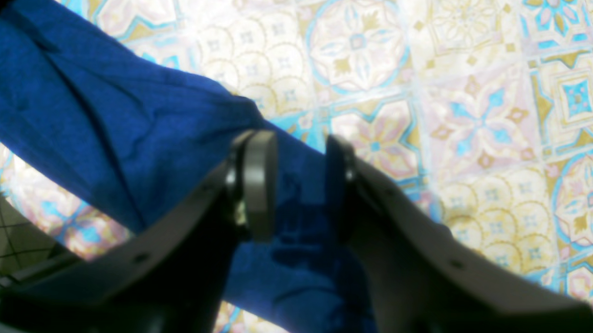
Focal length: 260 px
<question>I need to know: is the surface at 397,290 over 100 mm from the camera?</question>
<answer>nope</answer>
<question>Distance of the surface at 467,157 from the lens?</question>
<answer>It's about 222 mm away.</answer>
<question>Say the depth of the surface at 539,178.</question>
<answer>I'd say 222 mm.</answer>
